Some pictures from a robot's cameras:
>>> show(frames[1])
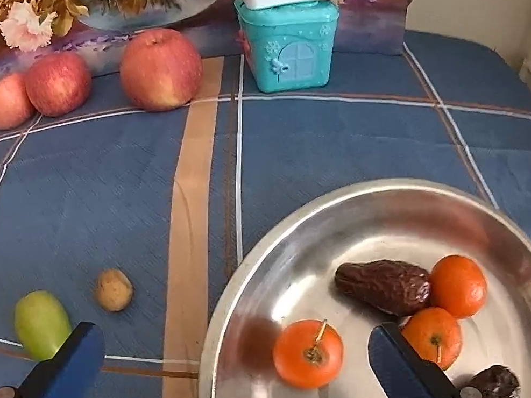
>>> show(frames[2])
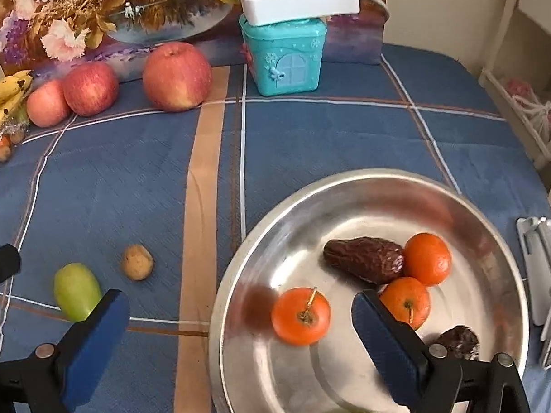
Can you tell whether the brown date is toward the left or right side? right
